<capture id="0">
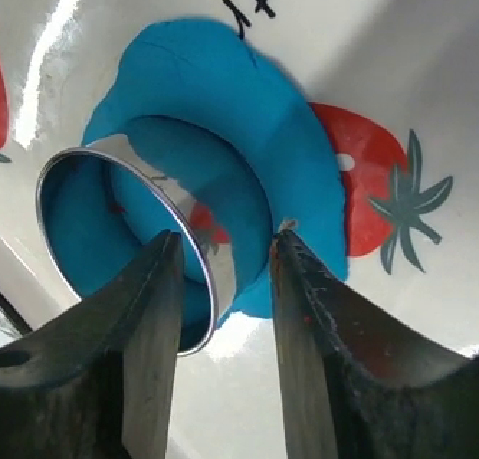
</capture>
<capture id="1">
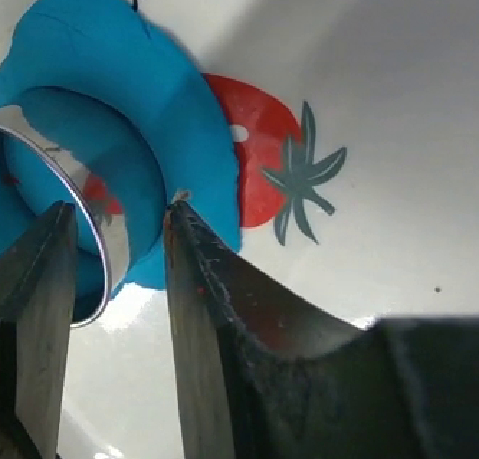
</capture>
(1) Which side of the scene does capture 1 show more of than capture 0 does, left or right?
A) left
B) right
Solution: B
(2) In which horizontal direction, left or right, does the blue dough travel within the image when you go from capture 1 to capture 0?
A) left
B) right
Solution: B
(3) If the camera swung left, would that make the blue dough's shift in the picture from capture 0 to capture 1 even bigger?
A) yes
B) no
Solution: B
